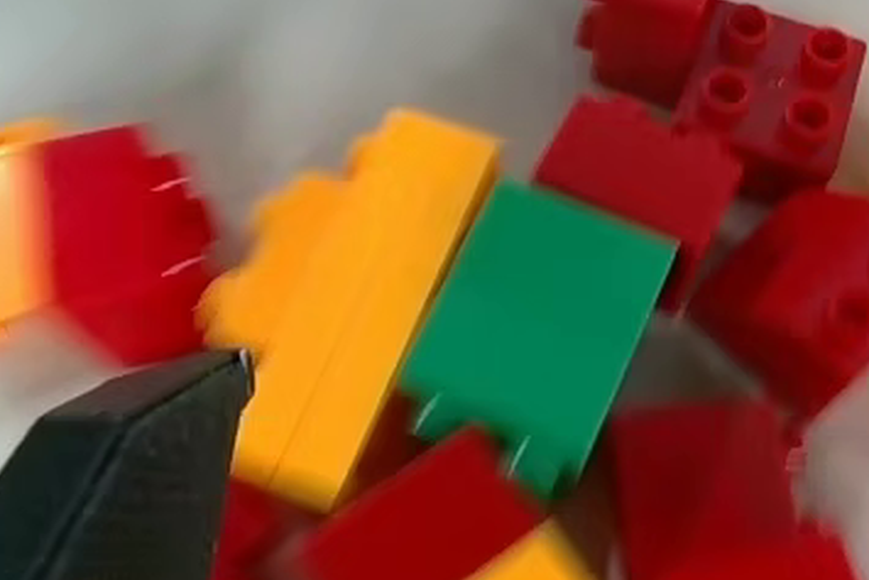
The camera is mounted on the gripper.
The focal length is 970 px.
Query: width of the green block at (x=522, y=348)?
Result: 2.6 centimetres
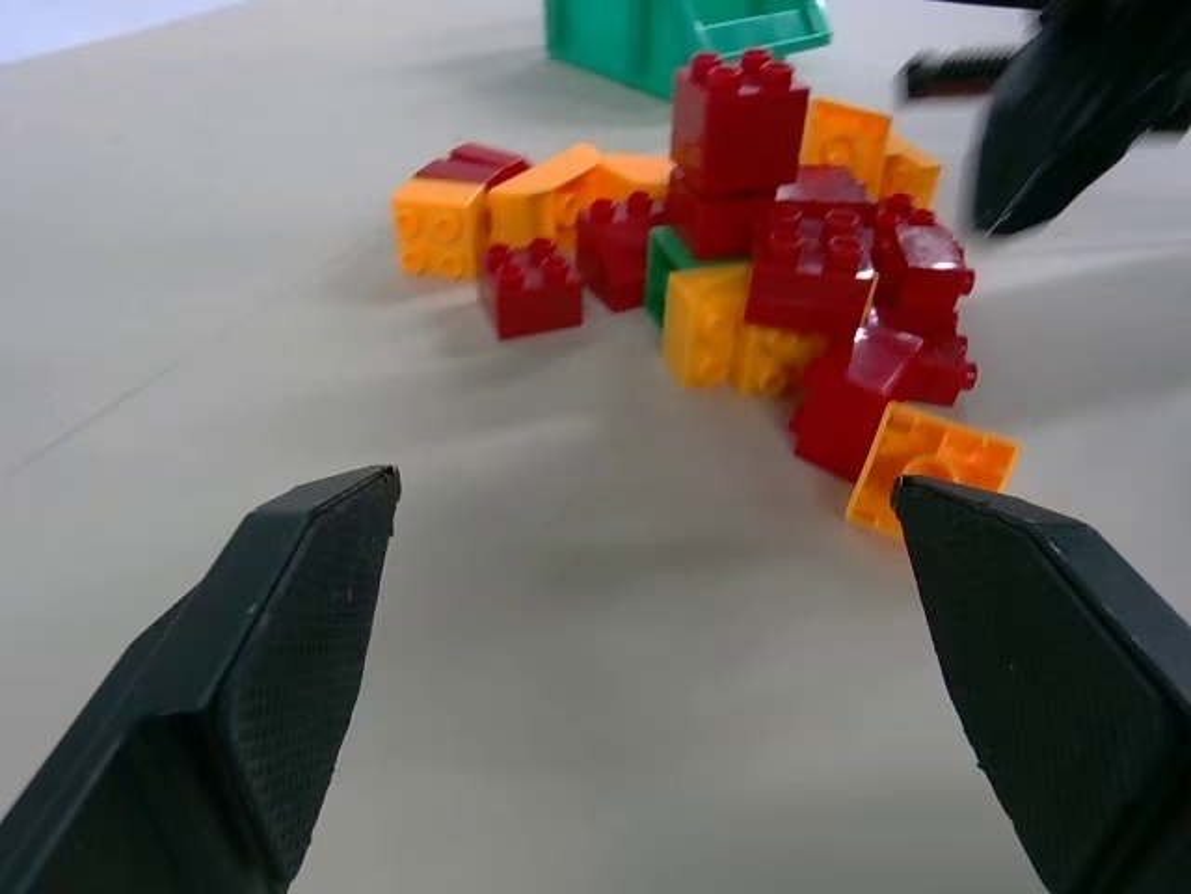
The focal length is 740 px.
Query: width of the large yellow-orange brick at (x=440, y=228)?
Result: 3.6 centimetres
